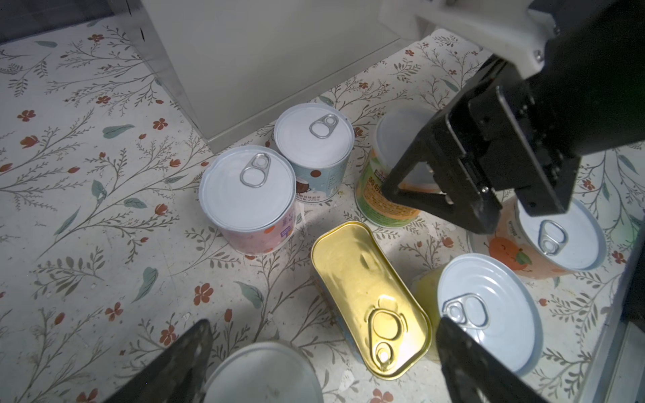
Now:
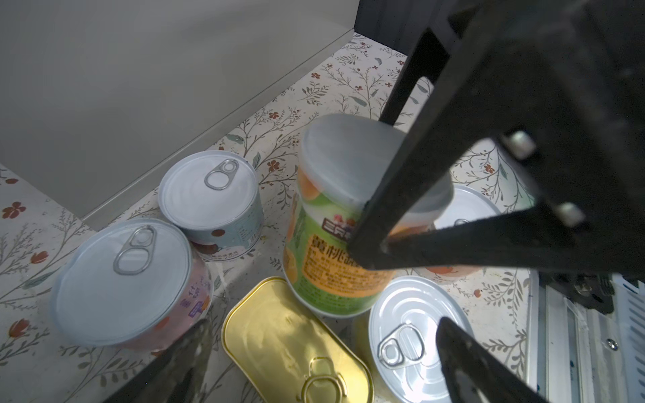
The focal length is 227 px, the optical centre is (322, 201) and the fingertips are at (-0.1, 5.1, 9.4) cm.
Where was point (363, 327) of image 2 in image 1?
[432, 284]
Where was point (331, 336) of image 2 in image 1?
[400, 284]
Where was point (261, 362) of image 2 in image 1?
[339, 283]
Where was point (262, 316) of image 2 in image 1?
[343, 249]
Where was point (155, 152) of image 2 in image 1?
[264, 98]
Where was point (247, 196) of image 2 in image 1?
[343, 148]
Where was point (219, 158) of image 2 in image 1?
[323, 111]
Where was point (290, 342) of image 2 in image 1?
[364, 276]
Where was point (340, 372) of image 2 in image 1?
[403, 314]
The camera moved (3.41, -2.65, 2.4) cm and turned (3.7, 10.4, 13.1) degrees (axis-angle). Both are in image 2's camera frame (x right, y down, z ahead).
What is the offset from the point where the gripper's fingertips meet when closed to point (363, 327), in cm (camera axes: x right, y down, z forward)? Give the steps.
Same point in image 1: (432, 284)
Lens distortion: small
With the camera's turn undone = (432, 284) rotated by (-3.7, -10.4, -13.1) degrees = (403, 273)
Shift in y = 273 − 327 = -54 px
Pixels from centre = 273 − 201 = 72 px
Depth = (focal length × move down − pixels from centre × move ahead) ÷ shift = (227 × (-2.65) − 72 × 2.4) ÷ (-54) = (-601.55 − 172.8) ÷ (-54) = -774.35 ÷ (-54) = 14.3 cm
Right of the camera ≈ 2.6 cm
Down from the camera ≈ 7.4 cm
From the fingertips = (right, down, depth) − fingertips = (2.6, 7.4, 14.3) − (-0.1, 5.1, 9.4) = (2.7, 2.3, 4.9) cm
If I closed now, would that point be between the fingertips? no
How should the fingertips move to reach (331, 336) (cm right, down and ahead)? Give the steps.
Same point in image 1: (400, 284)
Lens distortion: small
With the camera's turn undone = (400, 284) rotated by (-3.7, -10.4, -13.1) degrees = (375, 281)
Shift in y = 281 − 336 = -55 px
Pixels from centre = 281 − 201 = 80 px
Depth = (focal length × move down − pixels from centre × move ahead) ÷ shift = (227 × (-2.65) − 80 × 2.4) ÷ (-55) = (-601.55 − 192) ÷ (-55) = -793.55 ÷ (-55) = 14.4 cm
Right of the camera ≈ 0.6 cm
Down from the camera ≈ 8.0 cm
From the fingertips = (right, down, depth) − fingertips = (0.6, 8.0, 14.4) − (-0.1, 5.1, 9.4) = (0.7, 2.9, 5.0) cm
If I closed now, would that point be between the fingertips? no
